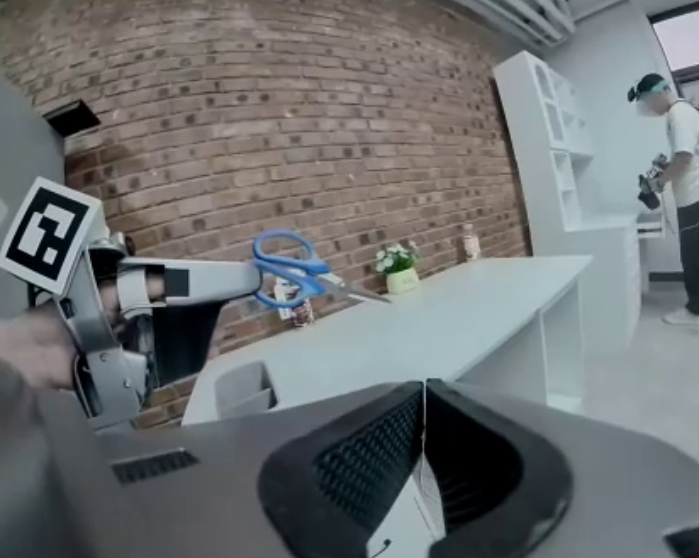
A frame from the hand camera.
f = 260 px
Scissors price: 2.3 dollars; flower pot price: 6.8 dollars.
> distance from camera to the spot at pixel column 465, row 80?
1128 millimeters.
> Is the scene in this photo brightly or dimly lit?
Brightly lit.
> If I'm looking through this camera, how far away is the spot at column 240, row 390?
413 millimeters.
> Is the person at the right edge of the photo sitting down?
No, they are standing.
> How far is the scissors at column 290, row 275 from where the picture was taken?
234 millimeters.
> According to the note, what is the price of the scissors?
2.3 dollars
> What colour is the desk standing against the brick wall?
The desk is white.
